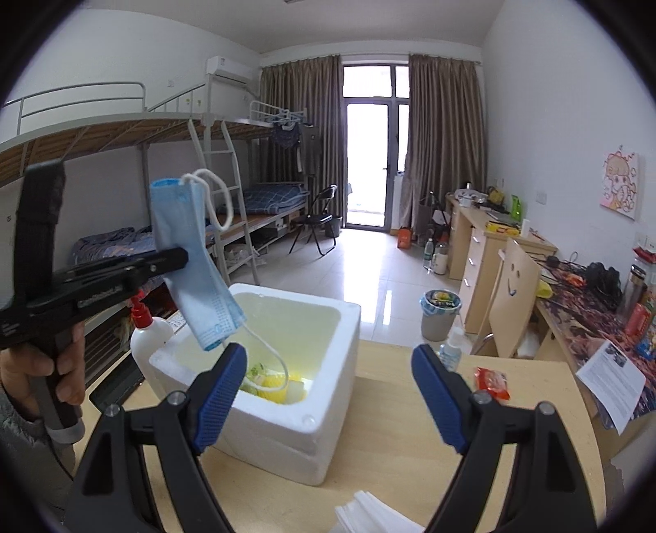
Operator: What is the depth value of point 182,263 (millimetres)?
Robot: Around 185 millimetres.
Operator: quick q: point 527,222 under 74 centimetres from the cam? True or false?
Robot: False.
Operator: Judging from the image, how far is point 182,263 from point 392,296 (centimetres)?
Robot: 198.3 centimetres
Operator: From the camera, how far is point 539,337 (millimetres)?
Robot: Estimated at 628 millimetres.
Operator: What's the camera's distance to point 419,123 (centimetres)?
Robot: The camera is 269.4 centimetres from point 419,123.
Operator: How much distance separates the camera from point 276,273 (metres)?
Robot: Maybe 2.403 metres.
